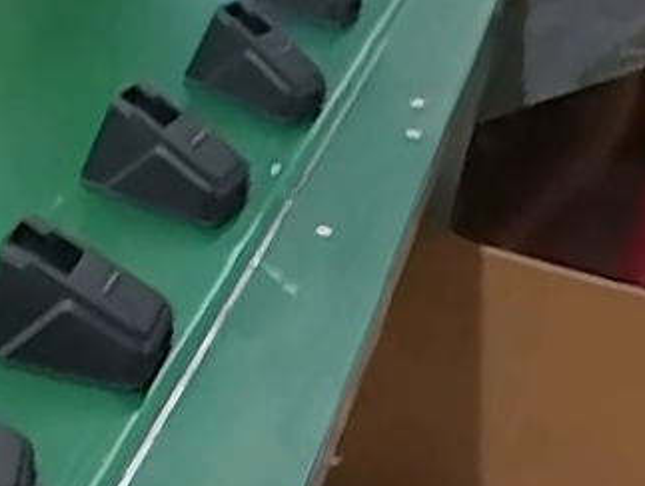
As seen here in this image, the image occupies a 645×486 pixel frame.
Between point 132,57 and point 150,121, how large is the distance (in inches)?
48.21

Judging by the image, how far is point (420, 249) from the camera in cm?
80.9

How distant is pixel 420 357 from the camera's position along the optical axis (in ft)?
2.907

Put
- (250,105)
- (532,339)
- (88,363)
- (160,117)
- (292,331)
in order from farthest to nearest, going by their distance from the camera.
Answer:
1. (532,339)
2. (250,105)
3. (160,117)
4. (292,331)
5. (88,363)

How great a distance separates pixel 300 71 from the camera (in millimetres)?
583

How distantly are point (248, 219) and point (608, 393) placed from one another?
0.432 metres

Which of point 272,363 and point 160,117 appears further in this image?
point 160,117

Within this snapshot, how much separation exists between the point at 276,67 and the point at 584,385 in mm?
396

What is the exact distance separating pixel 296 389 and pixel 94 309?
80mm

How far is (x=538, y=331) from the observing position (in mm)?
827

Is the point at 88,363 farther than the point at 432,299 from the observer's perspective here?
No

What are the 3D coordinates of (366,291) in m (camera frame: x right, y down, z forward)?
(0.017, 0.019, 0.456)

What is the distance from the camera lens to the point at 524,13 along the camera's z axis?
0.975 metres

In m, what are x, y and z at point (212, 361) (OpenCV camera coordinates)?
(-0.040, 0.043, 0.406)

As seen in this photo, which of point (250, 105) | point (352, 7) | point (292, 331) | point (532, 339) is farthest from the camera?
point (532, 339)

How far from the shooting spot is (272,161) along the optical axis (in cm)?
56.2

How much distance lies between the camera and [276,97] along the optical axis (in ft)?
1.883

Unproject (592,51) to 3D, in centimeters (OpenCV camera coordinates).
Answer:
(22.6, -16.1, 97.1)

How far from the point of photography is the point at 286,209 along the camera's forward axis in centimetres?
51.7

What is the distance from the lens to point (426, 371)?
0.895m

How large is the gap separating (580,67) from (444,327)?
0.910 ft

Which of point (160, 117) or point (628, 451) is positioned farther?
point (628, 451)

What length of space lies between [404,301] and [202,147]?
15.65 inches
